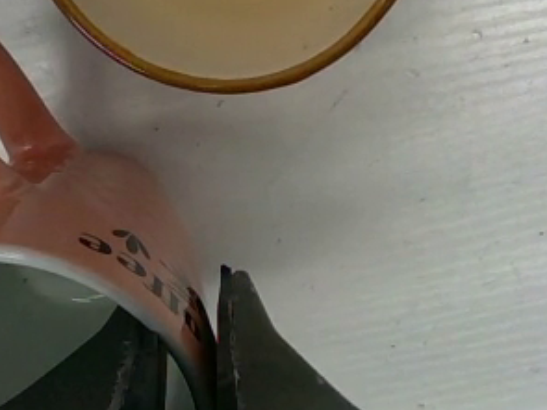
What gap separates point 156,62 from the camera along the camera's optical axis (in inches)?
4.71

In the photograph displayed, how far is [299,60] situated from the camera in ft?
0.390

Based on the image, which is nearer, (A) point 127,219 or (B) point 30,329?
(A) point 127,219

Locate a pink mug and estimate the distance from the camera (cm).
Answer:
(36, 225), 10.9 cm

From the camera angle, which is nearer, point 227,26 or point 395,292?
point 227,26

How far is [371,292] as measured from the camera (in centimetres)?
19.7

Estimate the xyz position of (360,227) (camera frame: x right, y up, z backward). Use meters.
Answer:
(0.022, -0.006, -0.190)

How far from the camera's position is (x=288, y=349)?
0.102 meters

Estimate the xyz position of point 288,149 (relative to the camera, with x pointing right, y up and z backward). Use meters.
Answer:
(0.004, 0.014, -0.182)

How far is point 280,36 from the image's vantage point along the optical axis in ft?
0.414

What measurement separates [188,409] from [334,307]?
8.2 centimetres

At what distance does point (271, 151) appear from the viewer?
0.182 m

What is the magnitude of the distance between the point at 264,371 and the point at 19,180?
0.190 feet

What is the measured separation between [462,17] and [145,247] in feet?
0.306

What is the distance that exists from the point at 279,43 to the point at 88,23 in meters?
0.032

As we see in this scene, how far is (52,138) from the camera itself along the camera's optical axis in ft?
0.483

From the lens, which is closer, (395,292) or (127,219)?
(127,219)

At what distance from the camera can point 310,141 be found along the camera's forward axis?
0.594 ft
